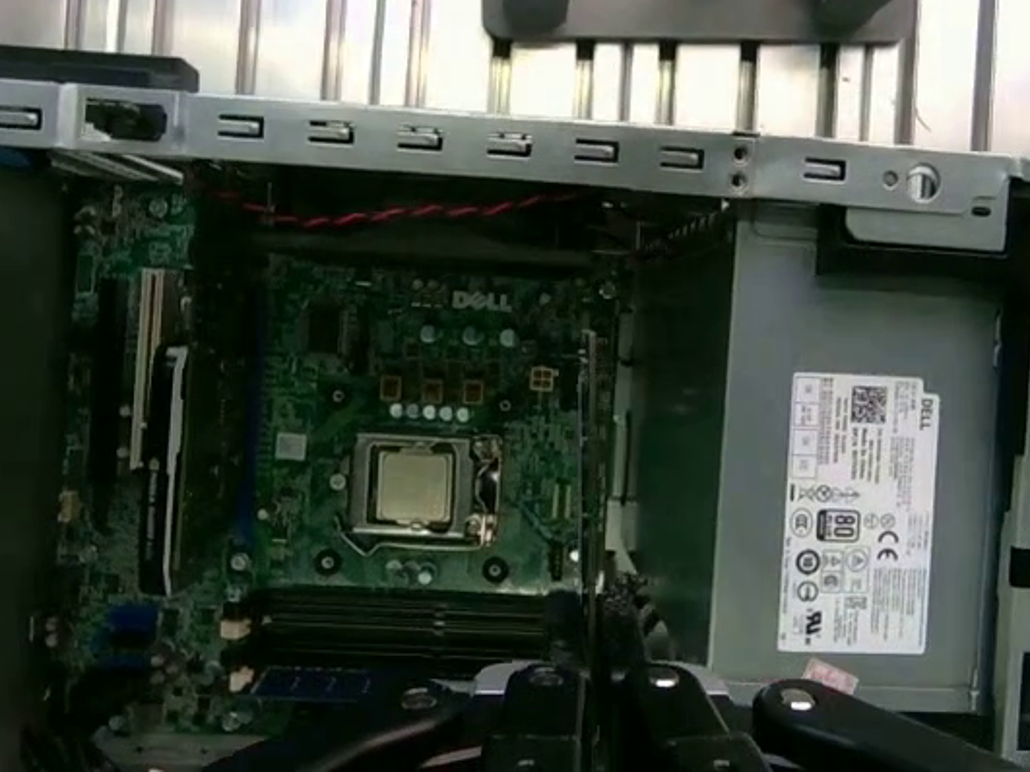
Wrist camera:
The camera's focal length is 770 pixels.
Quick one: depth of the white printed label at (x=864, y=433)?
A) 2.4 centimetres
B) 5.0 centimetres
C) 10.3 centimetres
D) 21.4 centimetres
D
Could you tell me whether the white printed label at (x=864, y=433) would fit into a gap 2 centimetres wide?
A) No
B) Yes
A
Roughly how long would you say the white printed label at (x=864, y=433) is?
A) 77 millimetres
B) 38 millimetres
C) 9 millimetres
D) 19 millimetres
A
